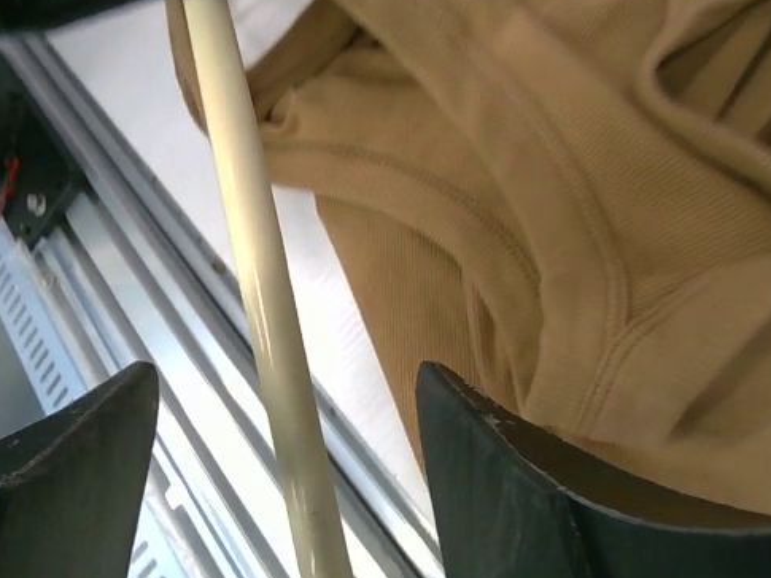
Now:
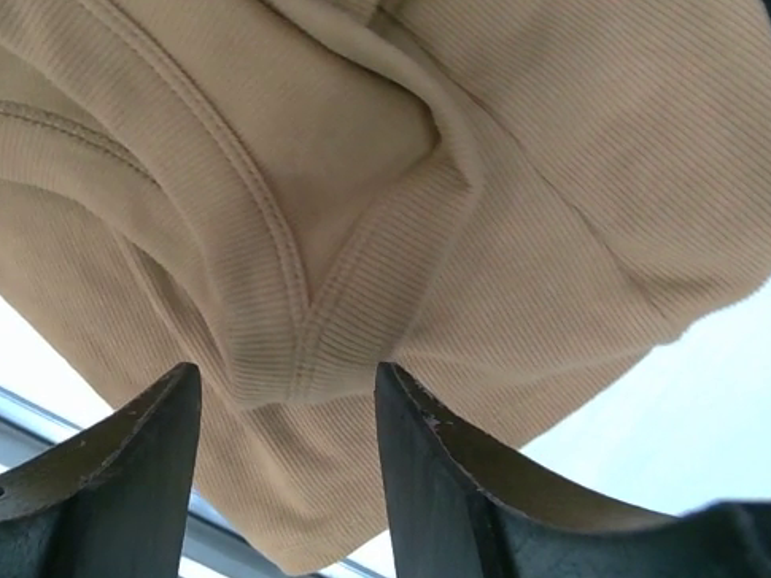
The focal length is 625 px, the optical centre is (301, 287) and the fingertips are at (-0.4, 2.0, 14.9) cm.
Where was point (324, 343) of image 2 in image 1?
[629, 358]
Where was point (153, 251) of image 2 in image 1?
[492, 305]
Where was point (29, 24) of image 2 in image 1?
[469, 103]
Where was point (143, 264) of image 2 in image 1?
[480, 317]
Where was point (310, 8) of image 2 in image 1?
[685, 115]
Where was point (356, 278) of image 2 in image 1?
[676, 316]
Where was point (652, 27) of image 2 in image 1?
out of view
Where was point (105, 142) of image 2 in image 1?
[488, 217]
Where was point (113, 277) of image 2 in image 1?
[451, 325]
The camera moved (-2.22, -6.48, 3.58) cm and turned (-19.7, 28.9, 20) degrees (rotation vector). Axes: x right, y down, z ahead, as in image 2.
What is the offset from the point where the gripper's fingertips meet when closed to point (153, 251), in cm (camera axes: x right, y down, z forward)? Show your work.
In image 1: (492, 305)
Lens distortion: small
With the camera's turn undone = (492, 305) rotated by (19.7, -28.9, -20) degrees = (128, 72)
Parallax in y = 72 − 251 = -179 px
Pixels from centre = 72 − 287 = -215 px
Depth = (focal length × move down − pixels from centre × move ahead) ÷ parallax = (625 × (-6.48) − (-215) × 3.58) ÷ (-179) = (-4050 − (-769.7)) ÷ (-179) = -3280.3 ÷ (-179) = 18.3 cm
Right of the camera = (x − centre x) × depth ÷ focal length = (153 − 301) × 18.3 ÷ 625 = -4.3 cm
Down from the camera = (y − centre y) × depth ÷ focal length = (251 − 287) × 18.3 ÷ 625 = -1.1 cm
Offset = (right, down, depth) − fingertips = (-4.3, -1.1, 18.3) − (-0.4, 2.0, 14.9) = (-3.9, -3.1, 3.4) cm
If I closed now, would that point be between the fingertips? no
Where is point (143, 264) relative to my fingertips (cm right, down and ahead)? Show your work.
In image 1: (480, 317)
Lens distortion: small
With the camera's turn undone = (480, 317) rotated by (19.7, -28.9, -20) degrees = (121, 88)
Parallax in y = 88 − 264 = -176 px
Pixels from centre = 88 − 287 = -199 px
Depth = (focal length × move down − pixels from centre × move ahead) ÷ parallax = (625 × (-6.48) − (-199) × 3.58) ÷ (-176) = (-4050 − (-712.42)) ÷ (-176) = -3337.58 ÷ (-176) = 19.0 cm
Right of the camera = (x − centre x) × depth ÷ focal length = (143 − 301) × 19.0 ÷ 625 = -4.8 cm
Down from the camera = (y − centre y) × depth ÷ focal length = (264 − 287) × 19.0 ÷ 625 = -0.7 cm
Offset = (right, down, depth) − fingertips = (-4.8, -0.7, 19.0) − (-0.4, 2.0, 14.9) = (-4.4, -2.7, 4.1) cm
If I closed now, would that point be between the fingertips? no
